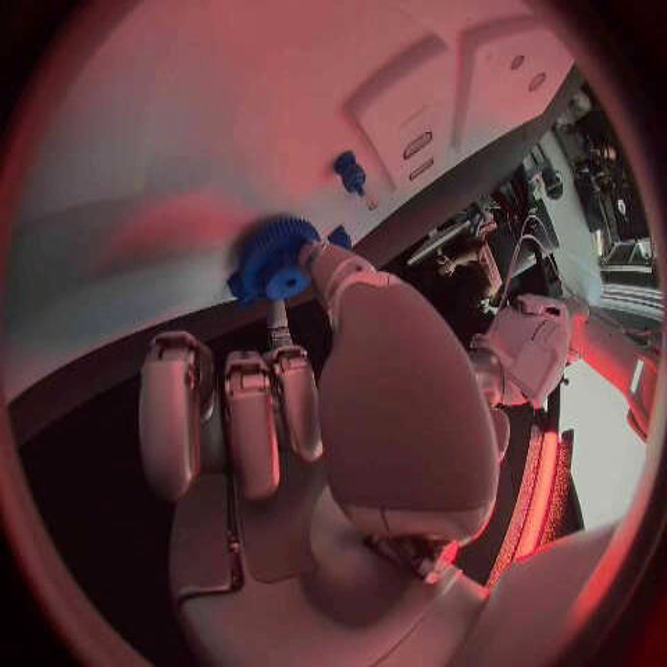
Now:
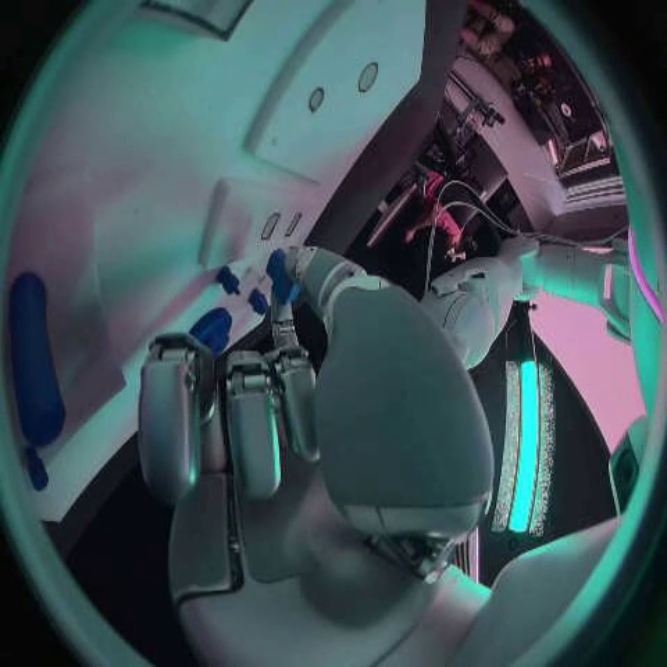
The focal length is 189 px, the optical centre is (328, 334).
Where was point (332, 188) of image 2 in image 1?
[453, 162]
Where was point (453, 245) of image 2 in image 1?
[489, 296]
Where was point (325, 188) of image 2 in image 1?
[452, 155]
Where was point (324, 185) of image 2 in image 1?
[455, 151]
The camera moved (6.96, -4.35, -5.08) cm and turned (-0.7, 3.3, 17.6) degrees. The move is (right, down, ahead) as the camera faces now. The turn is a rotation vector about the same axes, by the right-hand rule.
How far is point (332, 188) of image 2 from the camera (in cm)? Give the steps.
Same point in image 1: (453, 162)
Lens distortion: too large to triangulate
Depth ≈ 19.9 cm
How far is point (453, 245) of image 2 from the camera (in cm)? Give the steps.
Same point in image 1: (489, 296)
Lens distortion: too large to triangulate
Depth ≈ 144.2 cm
